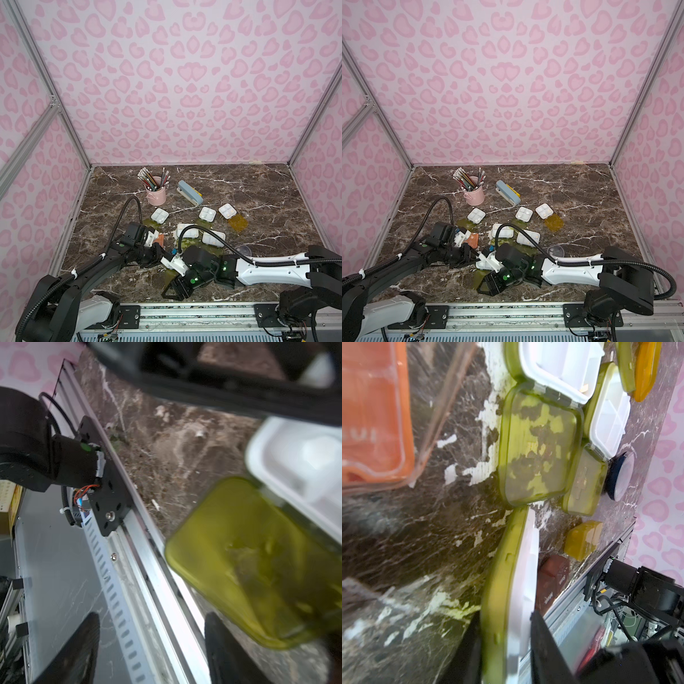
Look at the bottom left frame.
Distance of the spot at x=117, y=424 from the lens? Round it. about 11 inches
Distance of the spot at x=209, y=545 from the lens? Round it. about 7 inches
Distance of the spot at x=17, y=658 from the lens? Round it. about 20 inches
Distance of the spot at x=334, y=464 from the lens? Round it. about 4 inches
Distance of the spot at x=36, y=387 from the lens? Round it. about 17 inches
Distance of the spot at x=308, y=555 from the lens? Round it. about 5 inches
